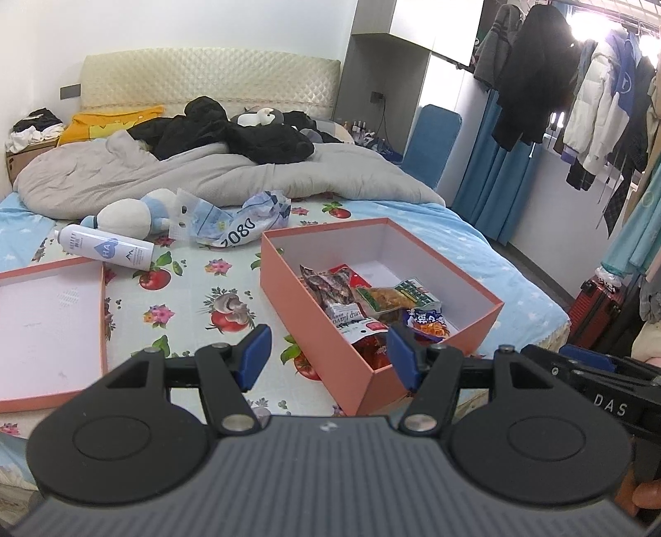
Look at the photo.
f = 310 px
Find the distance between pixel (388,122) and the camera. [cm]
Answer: 218.9 cm
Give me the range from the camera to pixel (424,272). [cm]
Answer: 62.9 cm
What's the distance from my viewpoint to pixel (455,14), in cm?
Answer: 150.3 cm
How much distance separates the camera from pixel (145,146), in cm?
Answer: 102.6 cm
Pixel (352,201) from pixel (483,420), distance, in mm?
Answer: 1005 mm
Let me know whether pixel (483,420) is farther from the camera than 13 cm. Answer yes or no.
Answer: no
